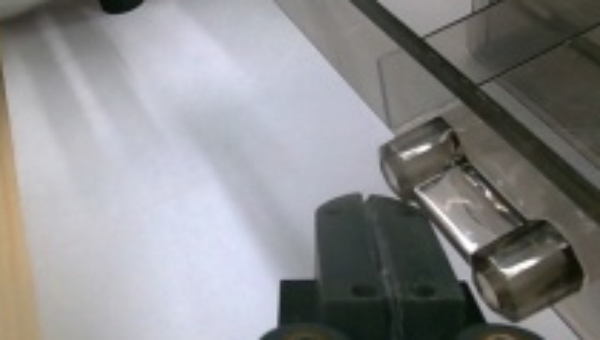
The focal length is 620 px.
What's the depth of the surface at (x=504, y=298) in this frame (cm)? around 8.4 cm
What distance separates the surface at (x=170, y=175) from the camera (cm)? around 22.9 cm
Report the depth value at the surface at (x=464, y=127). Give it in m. around 0.101 m
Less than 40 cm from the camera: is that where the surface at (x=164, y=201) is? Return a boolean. true
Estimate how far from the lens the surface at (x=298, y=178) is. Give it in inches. around 8.5 in
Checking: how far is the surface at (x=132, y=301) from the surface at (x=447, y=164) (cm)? around 12.2 cm
